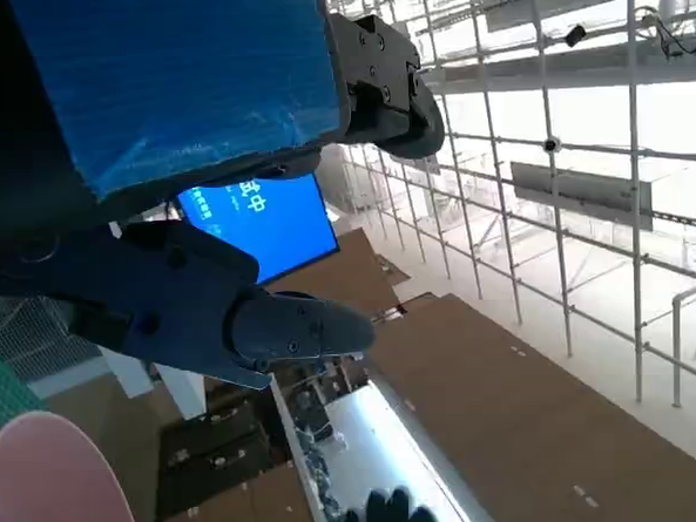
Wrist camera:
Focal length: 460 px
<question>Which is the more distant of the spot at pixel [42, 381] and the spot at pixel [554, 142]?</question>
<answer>In this photo, of the spot at pixel [42, 381] and the spot at pixel [554, 142], the more distant one is the spot at pixel [554, 142].</answer>
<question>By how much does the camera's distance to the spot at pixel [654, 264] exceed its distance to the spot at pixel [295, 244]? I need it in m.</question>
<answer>Compared with the spot at pixel [295, 244], the spot at pixel [654, 264] is farther from the lens by 1.55 metres.</answer>
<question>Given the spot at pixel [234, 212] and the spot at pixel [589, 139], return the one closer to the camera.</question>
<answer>Comparing the spot at pixel [234, 212] and the spot at pixel [589, 139], the smaller distance from the camera belongs to the spot at pixel [234, 212].</answer>
